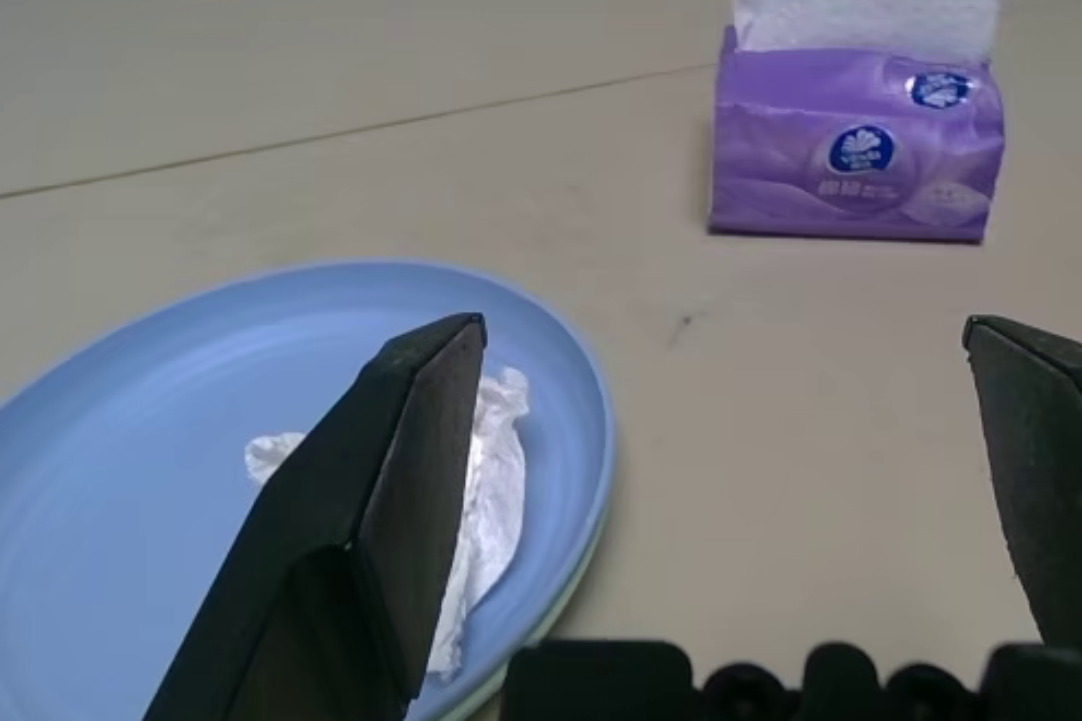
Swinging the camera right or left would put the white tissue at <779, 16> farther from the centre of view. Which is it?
left
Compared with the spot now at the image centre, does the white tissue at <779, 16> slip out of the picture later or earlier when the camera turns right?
later
